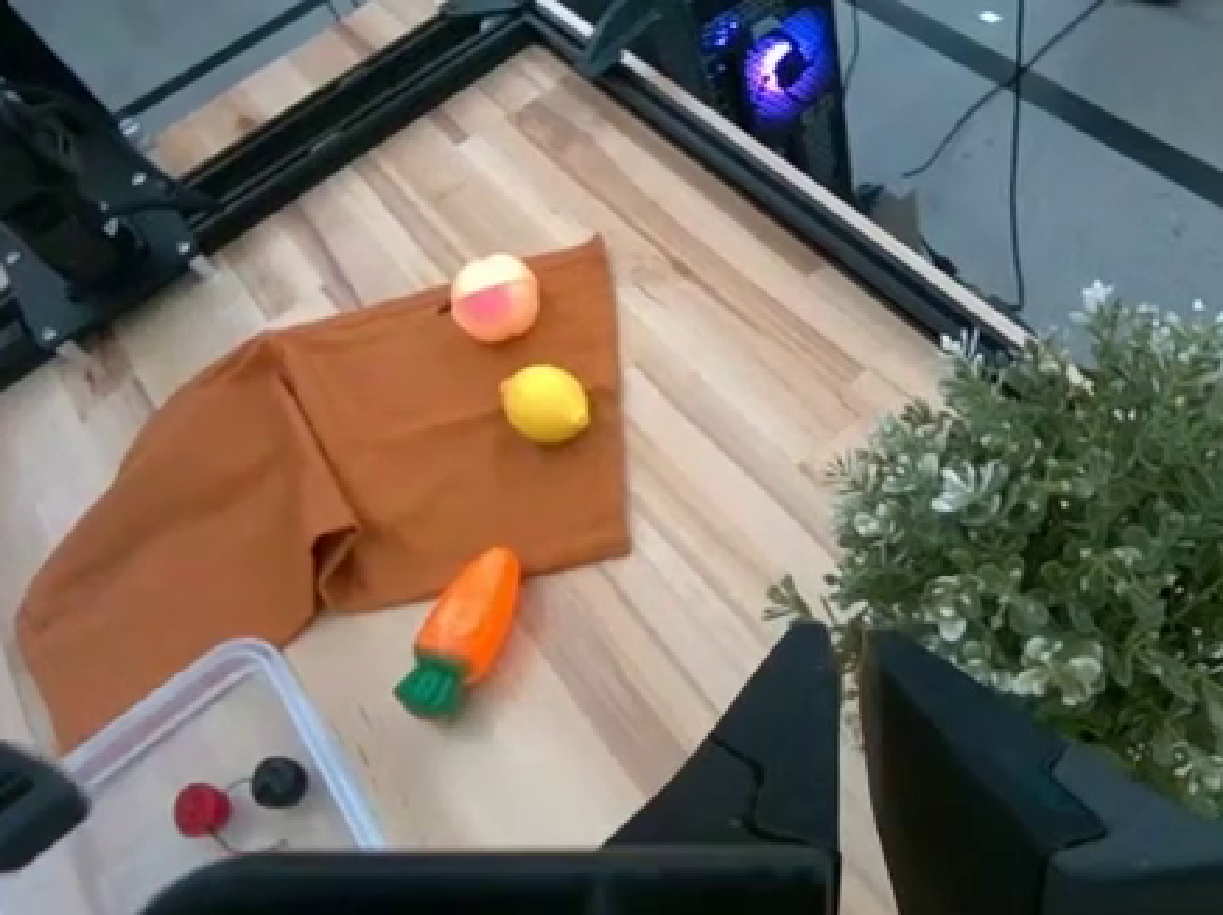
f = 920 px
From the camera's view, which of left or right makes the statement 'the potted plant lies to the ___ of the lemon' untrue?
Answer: left
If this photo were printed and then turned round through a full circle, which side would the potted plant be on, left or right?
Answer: right
